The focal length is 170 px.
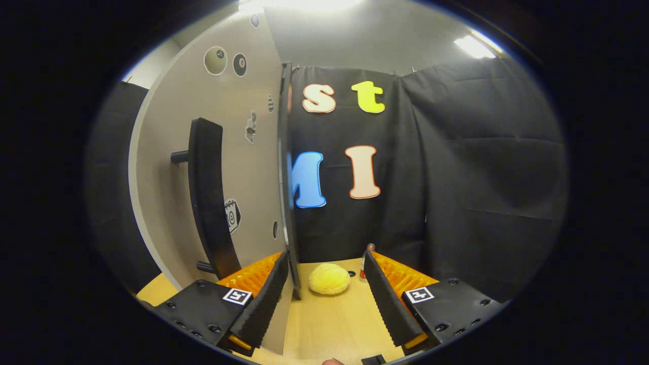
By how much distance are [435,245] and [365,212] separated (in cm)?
43.5

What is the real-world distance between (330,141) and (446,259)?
0.883 m

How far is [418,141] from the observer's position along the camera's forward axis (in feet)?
2.427

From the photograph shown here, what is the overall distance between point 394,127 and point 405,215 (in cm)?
50.7

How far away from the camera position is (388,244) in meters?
0.757

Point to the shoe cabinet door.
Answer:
[239, 167]

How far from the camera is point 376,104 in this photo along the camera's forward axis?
0.736m

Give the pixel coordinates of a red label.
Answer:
(362, 274)

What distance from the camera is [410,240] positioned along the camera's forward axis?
2.472 ft

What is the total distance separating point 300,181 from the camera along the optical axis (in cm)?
69.4

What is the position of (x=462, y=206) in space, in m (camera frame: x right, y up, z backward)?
(0.631, -0.092, -0.598)

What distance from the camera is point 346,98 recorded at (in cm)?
70.8

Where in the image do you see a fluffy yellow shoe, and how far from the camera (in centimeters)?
(329,279), 49.3 centimeters

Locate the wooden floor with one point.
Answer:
(334, 329)

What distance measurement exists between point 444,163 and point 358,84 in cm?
65.0

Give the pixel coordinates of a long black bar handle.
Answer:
[208,197]

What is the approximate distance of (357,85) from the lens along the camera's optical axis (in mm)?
717

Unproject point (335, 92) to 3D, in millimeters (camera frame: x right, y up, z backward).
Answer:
(32, 559, -700)

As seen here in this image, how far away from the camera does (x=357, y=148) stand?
725 mm
